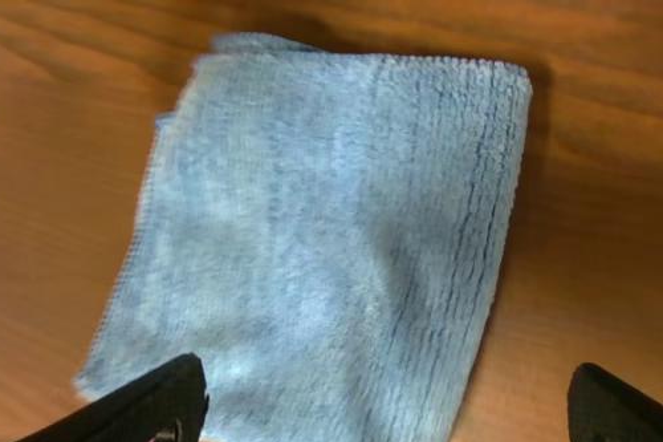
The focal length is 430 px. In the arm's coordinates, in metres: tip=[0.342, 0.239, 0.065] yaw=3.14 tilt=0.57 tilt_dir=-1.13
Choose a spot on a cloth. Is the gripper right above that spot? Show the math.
Cloth: pixel (313, 263)
Spot straight below the gripper: (426, 353)
Error right in the image ≈ -0.042 m
Error up in the image ≈ 0.030 m
Image right, in the arm's axes = (cos(yaw), sin(yaw)) = (cos(3.14), sin(3.14)) = (-1.000, 0.002)
Image up, in the arm's axes = (-sin(yaw), cos(yaw)) = (-0.002, -1.000)
Move = error right × image right + error up × image up = -0.042 × (-1.000, 0.002) + 0.030 × (-0.002, -1.000) = (0.042, -0.030) m
New position = tip + move = (0.342, 0.239) + (0.042, -0.030) = (0.384, 0.209) m
Distance to move = √(0.042² + (-0.030)²) = 0.052 m
Lined up (within 0.02 m)? 0.052 ≥ 0.02, so no
